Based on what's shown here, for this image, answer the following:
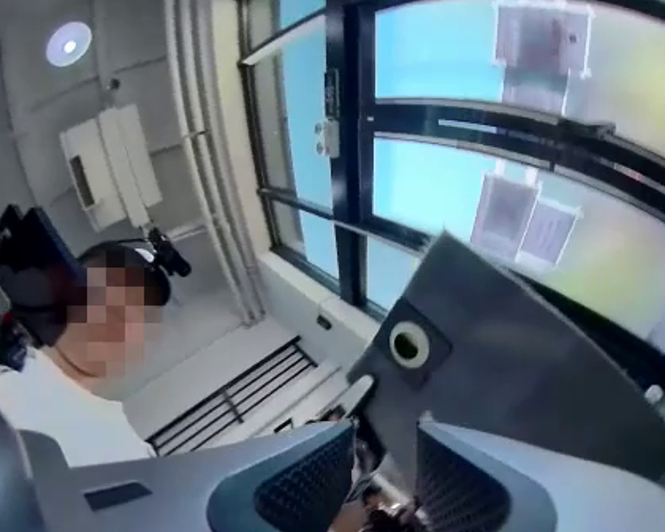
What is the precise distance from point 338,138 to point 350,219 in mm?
600

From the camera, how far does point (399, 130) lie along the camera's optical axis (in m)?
1.333

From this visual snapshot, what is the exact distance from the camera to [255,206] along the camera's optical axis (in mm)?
3129

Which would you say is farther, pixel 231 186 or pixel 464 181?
pixel 231 186

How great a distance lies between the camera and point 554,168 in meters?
0.754

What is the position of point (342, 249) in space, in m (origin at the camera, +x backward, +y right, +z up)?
(-2.121, 0.087, 0.147)

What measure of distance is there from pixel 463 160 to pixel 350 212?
94.0 centimetres

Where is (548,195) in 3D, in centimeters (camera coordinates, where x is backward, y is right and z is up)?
(-81.2, 94.9, 36.6)

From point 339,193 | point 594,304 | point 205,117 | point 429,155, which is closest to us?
point 594,304

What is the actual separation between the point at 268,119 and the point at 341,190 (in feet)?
4.810

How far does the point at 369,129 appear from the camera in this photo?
1493 millimetres

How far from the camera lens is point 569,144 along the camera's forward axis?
0.670 metres

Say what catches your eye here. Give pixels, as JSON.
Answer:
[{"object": "bag", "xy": [558, 366]}]

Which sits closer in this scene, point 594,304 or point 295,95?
point 594,304

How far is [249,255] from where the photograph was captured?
11.076 ft

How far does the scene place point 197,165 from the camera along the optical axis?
2.784m

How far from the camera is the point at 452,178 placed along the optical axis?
3.902 ft

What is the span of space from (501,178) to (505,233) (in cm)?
28.6
